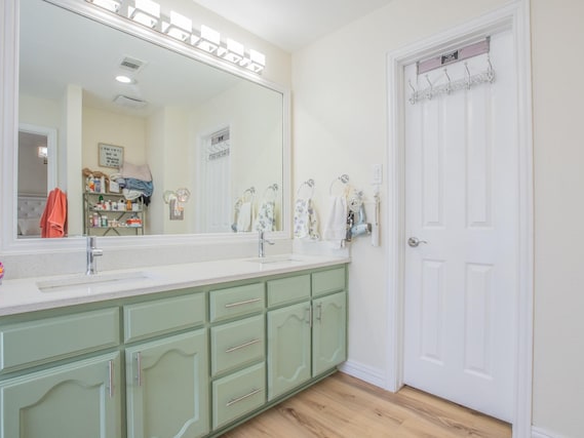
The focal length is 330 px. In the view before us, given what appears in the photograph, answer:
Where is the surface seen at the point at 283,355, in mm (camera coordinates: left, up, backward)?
(44, -750, -1796)

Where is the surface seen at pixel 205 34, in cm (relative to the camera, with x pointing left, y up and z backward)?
(52, 112, -198)

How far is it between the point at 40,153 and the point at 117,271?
635mm

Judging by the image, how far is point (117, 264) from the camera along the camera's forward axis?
1696 millimetres

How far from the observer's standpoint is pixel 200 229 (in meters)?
2.06

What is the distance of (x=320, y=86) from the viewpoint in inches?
94.0

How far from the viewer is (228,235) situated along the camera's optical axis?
2189mm

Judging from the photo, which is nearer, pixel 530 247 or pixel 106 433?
pixel 106 433

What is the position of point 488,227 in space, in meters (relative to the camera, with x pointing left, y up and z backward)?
(-1.04, -0.04, -1.70)

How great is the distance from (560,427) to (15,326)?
2131mm

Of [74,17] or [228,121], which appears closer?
[74,17]

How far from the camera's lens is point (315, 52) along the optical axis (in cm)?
242

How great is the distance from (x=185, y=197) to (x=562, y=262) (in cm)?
195

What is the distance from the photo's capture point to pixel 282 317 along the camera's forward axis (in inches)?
70.0

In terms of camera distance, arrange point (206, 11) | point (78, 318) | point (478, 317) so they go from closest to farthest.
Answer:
point (78, 318), point (478, 317), point (206, 11)

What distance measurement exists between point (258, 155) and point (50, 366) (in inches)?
67.9

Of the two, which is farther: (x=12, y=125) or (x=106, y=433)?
(x=12, y=125)

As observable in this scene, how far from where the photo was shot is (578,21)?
4.44 feet

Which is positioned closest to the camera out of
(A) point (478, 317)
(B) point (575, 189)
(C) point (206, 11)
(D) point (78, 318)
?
(D) point (78, 318)

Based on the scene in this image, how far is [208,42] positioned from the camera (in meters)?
2.02

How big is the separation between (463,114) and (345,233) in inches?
37.7

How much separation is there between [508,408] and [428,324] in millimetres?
529

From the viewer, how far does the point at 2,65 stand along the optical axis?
54.2 inches
